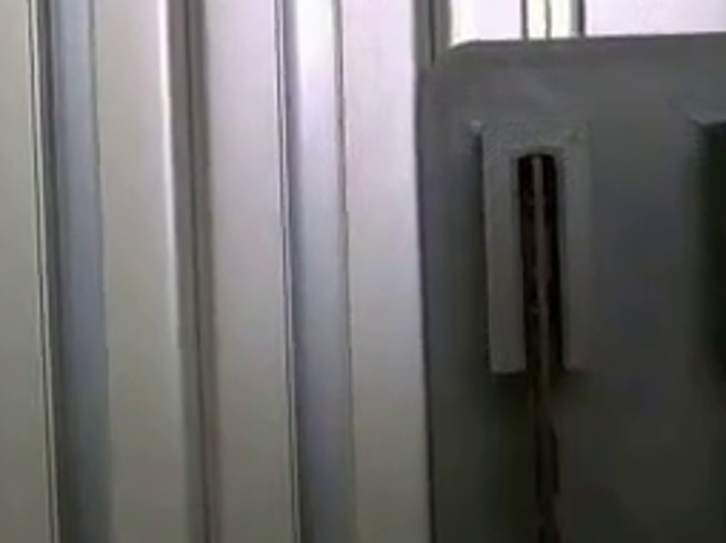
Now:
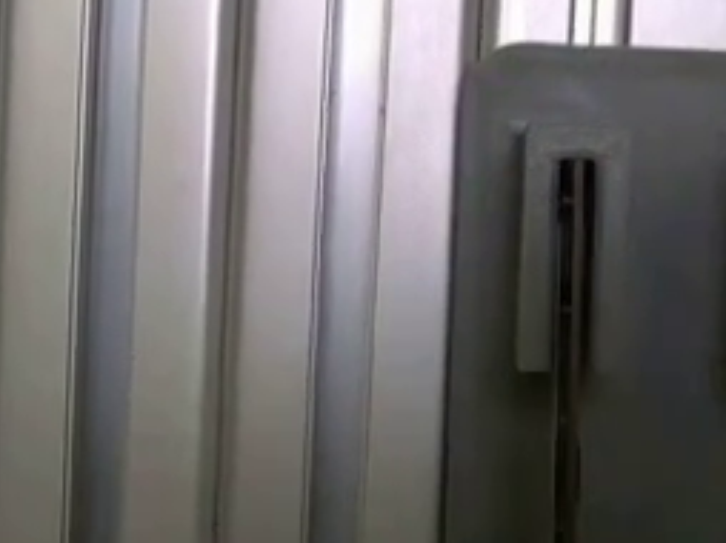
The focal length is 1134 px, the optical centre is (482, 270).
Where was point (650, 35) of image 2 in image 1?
[605, 22]
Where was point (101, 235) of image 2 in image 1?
[68, 265]
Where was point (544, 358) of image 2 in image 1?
[519, 359]
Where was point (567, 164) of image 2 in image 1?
[525, 162]
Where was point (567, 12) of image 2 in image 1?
[519, 5]
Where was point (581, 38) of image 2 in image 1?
[536, 30]
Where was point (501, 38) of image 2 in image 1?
[454, 37]
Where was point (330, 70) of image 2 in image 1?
[285, 82]
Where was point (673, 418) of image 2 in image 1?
[654, 408]
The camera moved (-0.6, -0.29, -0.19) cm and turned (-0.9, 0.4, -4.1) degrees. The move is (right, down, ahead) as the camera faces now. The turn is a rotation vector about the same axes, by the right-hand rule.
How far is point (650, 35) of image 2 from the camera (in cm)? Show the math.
Same point in image 1: (605, 22)
Lens distortion: small
Corrected for the turn = (605, 22) rotated by (0.9, -0.4, 4.1) degrees = (616, 13)
Shift in x = 616 - 650 = -34 px
Pixels from centre = 616 - 482 = 134 px
Depth = (focal length * move right - pixels from centre * move ahead) / shift = (1134 * (-0.6) - 134 * (-0.19)) / (-34) = (-680.4 - (-25.46)) / (-34) = -654.94 / (-34) = 19.3 cm
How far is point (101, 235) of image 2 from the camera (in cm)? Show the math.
Same point in image 1: (68, 265)
Lens distortion: small
Corrected for the turn = (68, 265) rotated by (0.9, -0.4, 4.1) degrees = (61, 217)
Shift in x = 61 - 101 = -40 px
Pixels from centre = 61 - 482 = -421 px
Depth = (focal length * move right - pixels from centre * move ahead) / shift = (1134 * (-0.6) - (-421) * (-0.19)) / (-40) = (-680.4 - 79.99) / (-40) = -760.39 / (-40) = 19.0 cm
